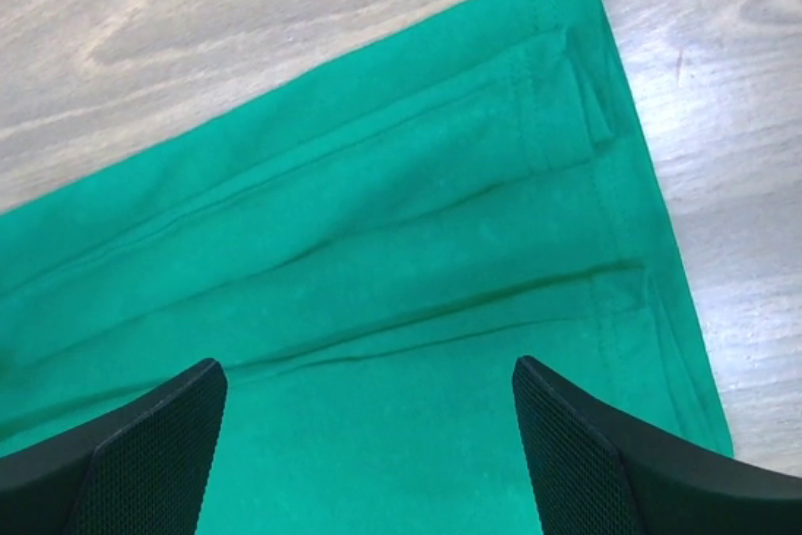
What is the fingertip distance to the green cloth at pixel (431, 212)? 90 millimetres
